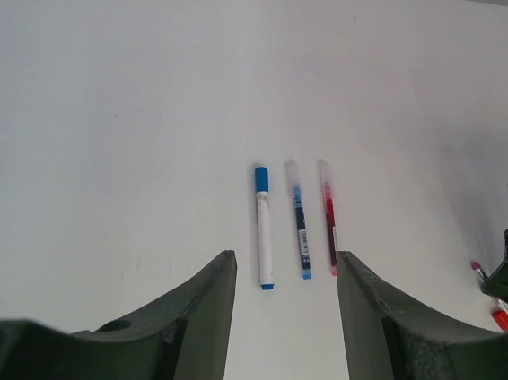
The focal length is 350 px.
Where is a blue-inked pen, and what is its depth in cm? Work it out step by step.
Pixel: (293, 172)
Endpoints: (291, 161), (309, 279)
Size in pixels = √((309 − 291)² + (279 − 161)²) = 119 px
Physical size ≈ 14.8 cm
Depth = focal length × physical size / size in pixels = 350 × 14.8 / 119 = 43.5 cm
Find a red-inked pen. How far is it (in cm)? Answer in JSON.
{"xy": [325, 169], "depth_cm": 45.1}
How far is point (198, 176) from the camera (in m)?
0.411
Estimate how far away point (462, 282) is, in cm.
45.0
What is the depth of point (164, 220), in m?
0.389
